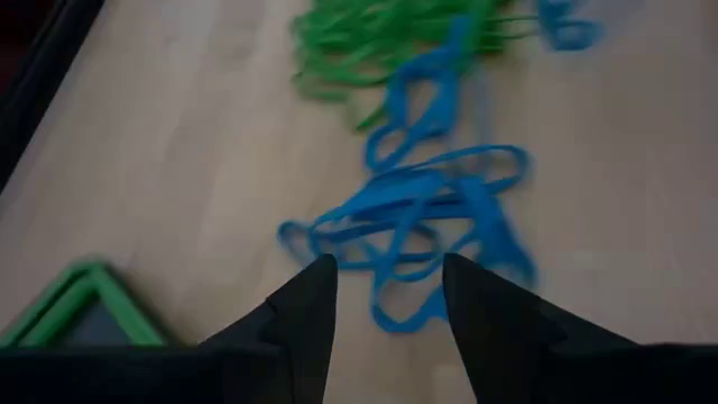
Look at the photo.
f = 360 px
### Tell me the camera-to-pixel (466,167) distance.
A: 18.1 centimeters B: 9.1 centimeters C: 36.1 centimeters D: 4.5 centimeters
A

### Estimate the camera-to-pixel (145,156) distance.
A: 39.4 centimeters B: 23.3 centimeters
B

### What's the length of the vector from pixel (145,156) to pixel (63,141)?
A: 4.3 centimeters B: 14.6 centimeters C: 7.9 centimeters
C

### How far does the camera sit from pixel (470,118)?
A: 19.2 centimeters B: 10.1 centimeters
A

